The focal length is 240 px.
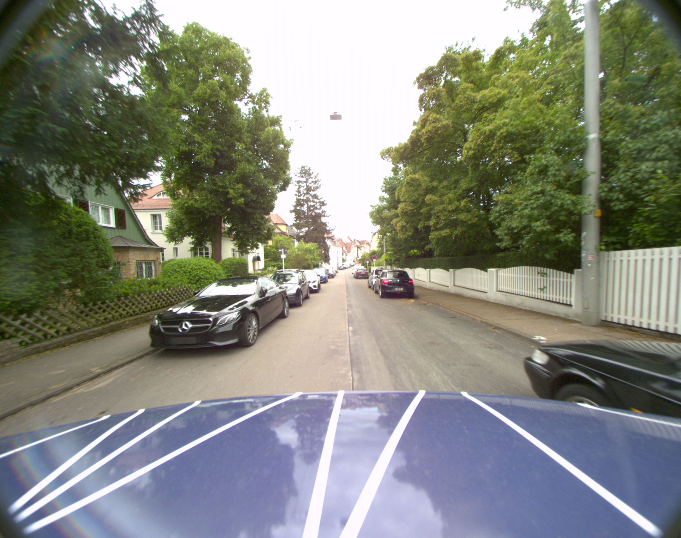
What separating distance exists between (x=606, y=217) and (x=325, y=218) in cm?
4875

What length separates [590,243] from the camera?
5.11 metres

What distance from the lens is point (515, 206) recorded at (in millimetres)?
6520

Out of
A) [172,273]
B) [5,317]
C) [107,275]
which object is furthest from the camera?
[172,273]

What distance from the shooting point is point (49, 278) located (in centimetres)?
491

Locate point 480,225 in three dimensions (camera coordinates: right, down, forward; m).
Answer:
(5.24, -1.75, 9.02)

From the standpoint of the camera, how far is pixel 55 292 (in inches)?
201

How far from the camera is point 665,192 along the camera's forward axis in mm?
4404

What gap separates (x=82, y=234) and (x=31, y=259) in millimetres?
4347

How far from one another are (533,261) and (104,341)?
39.9ft

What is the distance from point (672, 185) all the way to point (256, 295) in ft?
30.3

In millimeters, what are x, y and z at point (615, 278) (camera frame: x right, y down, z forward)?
(5743, 137, 5014)

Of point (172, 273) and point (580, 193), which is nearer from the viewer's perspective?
point (580, 193)

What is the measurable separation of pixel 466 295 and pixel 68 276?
43.3 feet

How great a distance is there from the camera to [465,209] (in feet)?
29.5

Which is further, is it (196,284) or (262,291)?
(196,284)

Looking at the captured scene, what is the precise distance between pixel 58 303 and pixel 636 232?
12294 mm

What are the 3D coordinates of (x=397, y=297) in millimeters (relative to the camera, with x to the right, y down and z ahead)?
(3123, 1463, 13460)

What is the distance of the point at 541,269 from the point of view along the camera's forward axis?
734 cm

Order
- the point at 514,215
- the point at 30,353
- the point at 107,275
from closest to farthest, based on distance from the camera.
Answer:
the point at 30,353 < the point at 107,275 < the point at 514,215

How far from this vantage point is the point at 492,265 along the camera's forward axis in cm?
992

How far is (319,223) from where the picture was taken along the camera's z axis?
49714 millimetres
